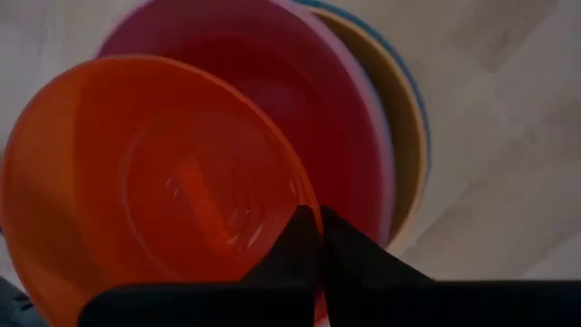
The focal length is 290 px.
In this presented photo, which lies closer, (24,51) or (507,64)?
(507,64)

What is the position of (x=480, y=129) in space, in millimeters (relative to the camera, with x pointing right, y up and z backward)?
(144, 28, -223)

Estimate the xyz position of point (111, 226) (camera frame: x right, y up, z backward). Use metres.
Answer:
(-0.085, -0.028, -0.136)

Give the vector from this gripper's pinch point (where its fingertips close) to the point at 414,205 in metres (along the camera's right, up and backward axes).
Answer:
(0.053, -0.001, -0.041)

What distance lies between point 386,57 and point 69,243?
167 millimetres

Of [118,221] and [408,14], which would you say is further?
[408,14]

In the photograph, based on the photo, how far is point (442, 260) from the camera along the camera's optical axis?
263 mm

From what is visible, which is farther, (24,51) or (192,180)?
(24,51)

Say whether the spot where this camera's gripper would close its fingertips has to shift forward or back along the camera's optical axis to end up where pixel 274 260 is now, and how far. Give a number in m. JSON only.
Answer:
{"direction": "back", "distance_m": 0.045}

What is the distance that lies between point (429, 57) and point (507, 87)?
0.059 m

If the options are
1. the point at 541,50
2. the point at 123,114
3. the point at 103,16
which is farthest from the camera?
the point at 103,16

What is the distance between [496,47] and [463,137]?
66 mm

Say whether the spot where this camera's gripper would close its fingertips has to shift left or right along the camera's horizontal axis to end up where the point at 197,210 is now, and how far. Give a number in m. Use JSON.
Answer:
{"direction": "left", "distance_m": 0.054}

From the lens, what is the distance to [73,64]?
0.961 ft

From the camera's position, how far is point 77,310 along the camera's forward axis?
12.5 centimetres

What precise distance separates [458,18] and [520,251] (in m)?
0.195

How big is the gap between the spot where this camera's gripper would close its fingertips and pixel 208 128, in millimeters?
57

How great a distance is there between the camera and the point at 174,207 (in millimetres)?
136

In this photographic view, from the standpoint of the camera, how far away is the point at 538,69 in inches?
8.00

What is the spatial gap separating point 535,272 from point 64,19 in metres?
0.485

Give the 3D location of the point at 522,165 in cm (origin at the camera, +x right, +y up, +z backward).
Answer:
(17.7, 0.0, -22.4)

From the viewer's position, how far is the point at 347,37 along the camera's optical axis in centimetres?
14.3

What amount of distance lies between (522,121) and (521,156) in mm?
27

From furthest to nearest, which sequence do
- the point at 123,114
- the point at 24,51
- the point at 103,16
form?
the point at 24,51 > the point at 103,16 > the point at 123,114

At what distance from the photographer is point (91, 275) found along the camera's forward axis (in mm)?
131

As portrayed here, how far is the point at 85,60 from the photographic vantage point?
28.9 cm

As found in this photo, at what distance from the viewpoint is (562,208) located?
0.745ft
